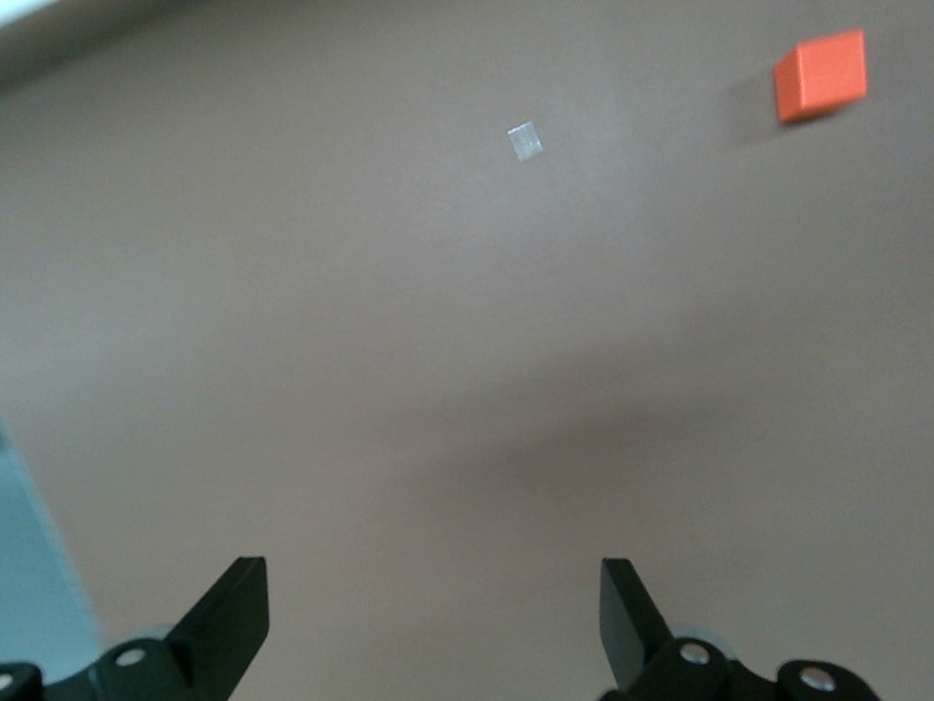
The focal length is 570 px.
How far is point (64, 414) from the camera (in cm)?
64.6
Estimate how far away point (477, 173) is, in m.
0.537
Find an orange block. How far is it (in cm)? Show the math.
Position in the image: (822, 76)
Edge pixels: (812, 39), (830, 112)
Size in the image = √((830 - 812)² + (112 - 39)²) = 75 px
Actual size ≈ 5.8 cm
Distance from the camera = focal length × actual size / size in the image = 570 × 5.8 / 75 = 44.1 cm
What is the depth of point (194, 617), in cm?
11.8
